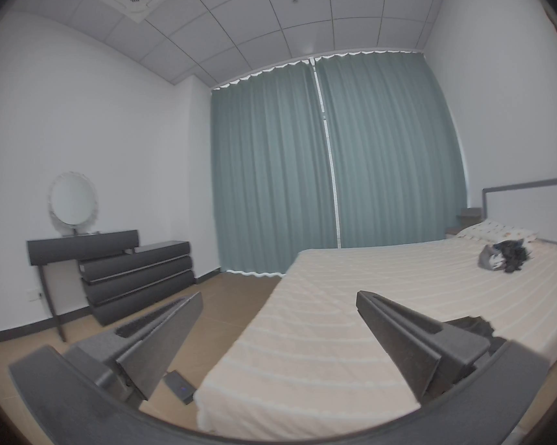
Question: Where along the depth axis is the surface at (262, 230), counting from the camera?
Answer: approximately 2.11 m

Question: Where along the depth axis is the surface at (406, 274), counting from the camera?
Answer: approximately 0.75 m

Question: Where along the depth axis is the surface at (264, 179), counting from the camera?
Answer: approximately 2.04 m

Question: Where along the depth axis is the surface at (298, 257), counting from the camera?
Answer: approximately 1.38 m

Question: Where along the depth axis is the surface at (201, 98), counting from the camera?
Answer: approximately 1.97 m

